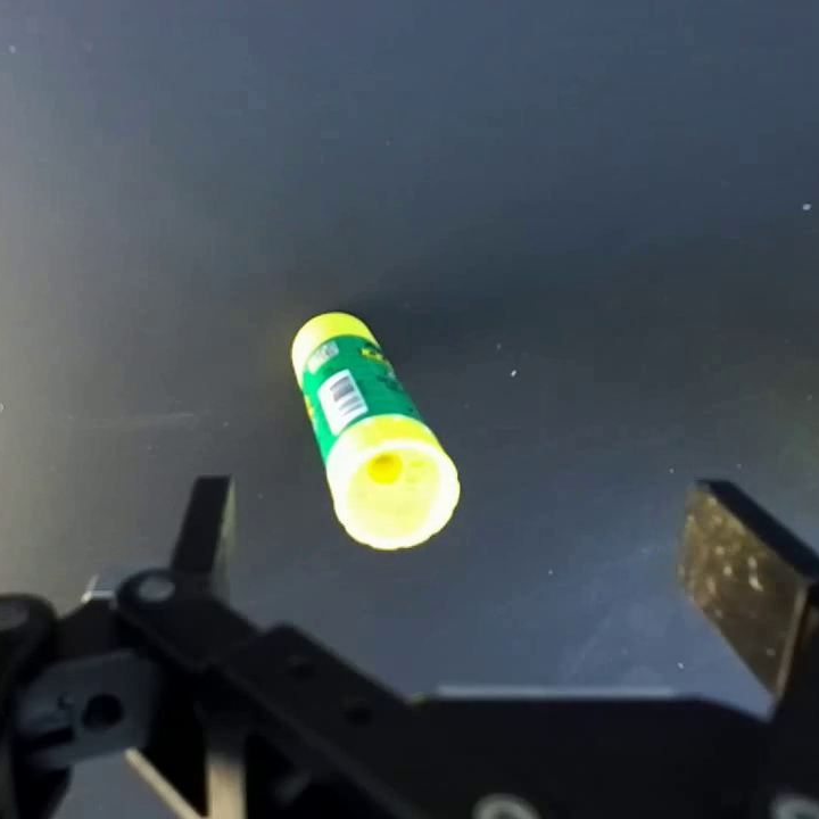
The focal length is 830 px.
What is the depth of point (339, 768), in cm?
7.8
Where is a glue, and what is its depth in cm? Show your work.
Pixel: (386, 462)
Edge pixels: (323, 458), (411, 402)
Size in the image = sqrt((411 - 323)^2 + (458 - 402)^2) = 104 px
Actual size ≈ 2.8 cm
Distance = focal length * actual size / size in the image = 830 * 2.8 / 104 = 22.3 cm
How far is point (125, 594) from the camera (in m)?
0.114
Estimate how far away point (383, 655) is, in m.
0.367
